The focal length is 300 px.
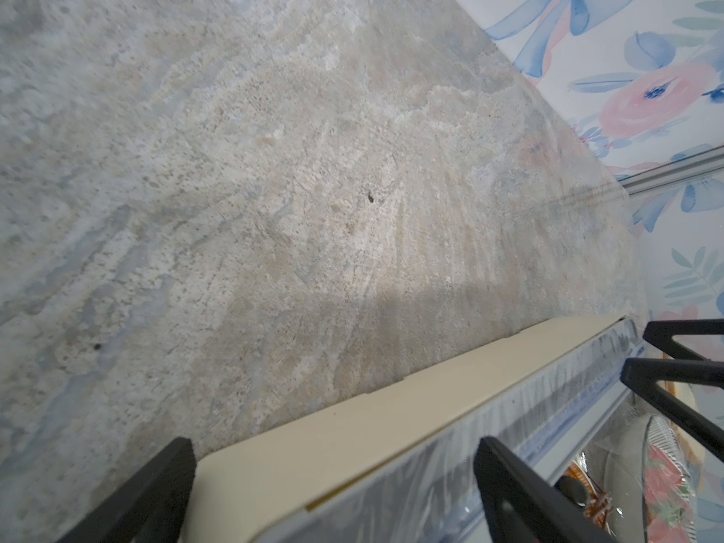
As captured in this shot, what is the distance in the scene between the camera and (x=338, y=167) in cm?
17.0

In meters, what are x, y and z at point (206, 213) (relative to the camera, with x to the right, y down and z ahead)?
(-0.064, -0.022, 0.120)

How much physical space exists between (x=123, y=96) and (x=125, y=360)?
0.091m

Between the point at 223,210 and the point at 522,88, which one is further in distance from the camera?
the point at 522,88

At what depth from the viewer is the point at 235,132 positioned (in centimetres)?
13.4

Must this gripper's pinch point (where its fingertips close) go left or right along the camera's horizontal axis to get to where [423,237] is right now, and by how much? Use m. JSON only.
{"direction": "right", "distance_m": 0.049}

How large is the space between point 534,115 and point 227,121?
0.381 meters

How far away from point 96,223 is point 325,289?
0.307ft

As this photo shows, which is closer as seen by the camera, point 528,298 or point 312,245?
point 312,245

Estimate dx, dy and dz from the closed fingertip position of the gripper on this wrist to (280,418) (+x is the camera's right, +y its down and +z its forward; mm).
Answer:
(-28, 7, 33)

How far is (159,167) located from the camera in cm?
11.2

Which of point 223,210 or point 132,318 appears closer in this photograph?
point 132,318

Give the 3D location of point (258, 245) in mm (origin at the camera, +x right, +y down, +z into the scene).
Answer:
(-47, -11, 132)

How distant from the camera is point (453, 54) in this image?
0.910 ft

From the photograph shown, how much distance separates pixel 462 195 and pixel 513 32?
0.263 metres

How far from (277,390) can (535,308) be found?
0.266 m

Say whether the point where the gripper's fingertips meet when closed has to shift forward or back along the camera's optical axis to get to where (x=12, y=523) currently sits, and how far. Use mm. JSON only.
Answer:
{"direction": "back", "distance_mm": 20}

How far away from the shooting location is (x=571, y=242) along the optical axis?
1.306 ft

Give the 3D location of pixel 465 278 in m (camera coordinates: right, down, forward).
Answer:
(0.076, 0.005, 0.235)

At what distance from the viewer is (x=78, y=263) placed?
9.2cm

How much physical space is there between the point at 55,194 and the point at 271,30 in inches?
4.92

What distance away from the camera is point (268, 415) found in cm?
12.4

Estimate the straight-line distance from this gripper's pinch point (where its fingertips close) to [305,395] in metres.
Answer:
0.046

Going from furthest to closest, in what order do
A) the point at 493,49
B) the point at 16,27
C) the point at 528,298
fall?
the point at 493,49 > the point at 528,298 > the point at 16,27

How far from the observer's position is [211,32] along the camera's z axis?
0.134 m

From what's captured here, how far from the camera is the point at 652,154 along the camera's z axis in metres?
0.614

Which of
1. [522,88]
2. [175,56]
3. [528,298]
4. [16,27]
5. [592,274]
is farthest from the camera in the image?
[592,274]
